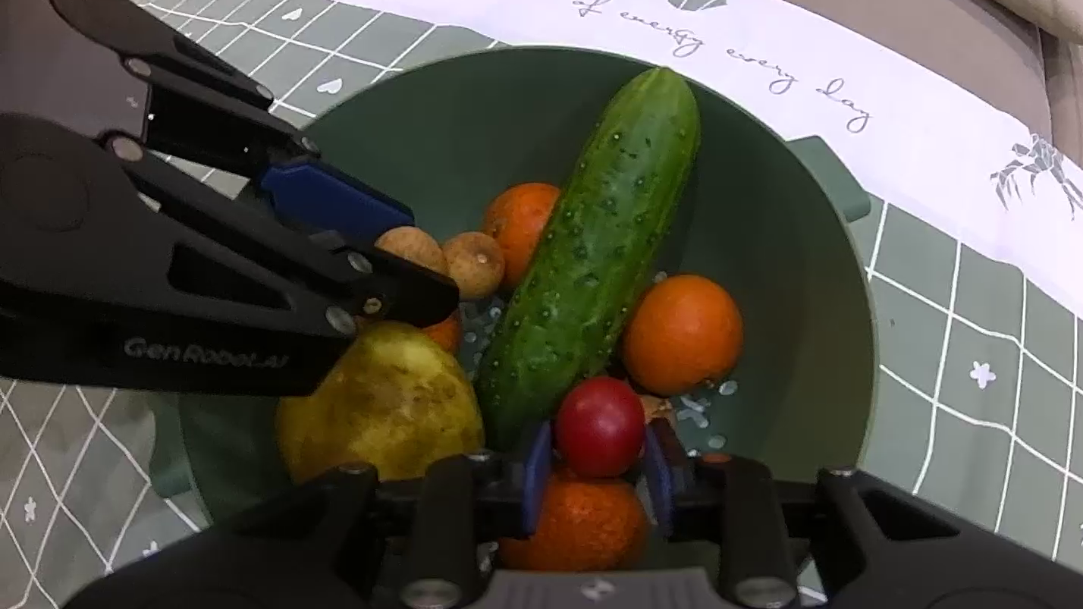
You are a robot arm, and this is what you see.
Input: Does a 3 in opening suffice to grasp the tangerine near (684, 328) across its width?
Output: Yep
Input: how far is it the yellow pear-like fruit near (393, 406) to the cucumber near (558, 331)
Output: About 2.2 in
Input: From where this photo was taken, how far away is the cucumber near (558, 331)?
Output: About 6.7 in
